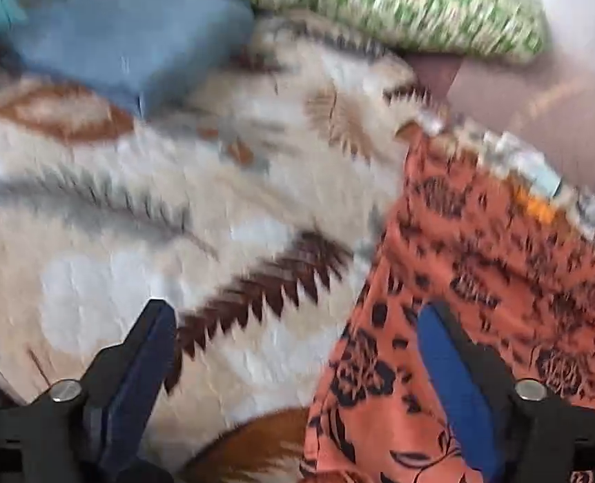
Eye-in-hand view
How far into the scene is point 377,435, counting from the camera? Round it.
28 cm

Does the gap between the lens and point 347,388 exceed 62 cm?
Nope

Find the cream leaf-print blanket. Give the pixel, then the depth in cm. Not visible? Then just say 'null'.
130,246, 32 cm

